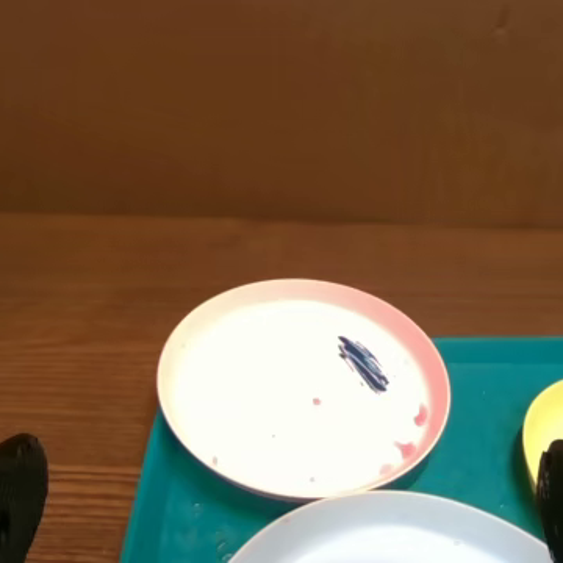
(1) Tell me how much farther the gripper must advance to line up with the tray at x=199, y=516. A rough figure will do. Tell me briefly.
Solution: Around 4 in to go.
(2) What lateral and vertical jog brings the TCP onto the line toward the tray? A rough figure will do. Answer in a sentence.
Solution: Move 2 in left and 6 in down to align with the tray.
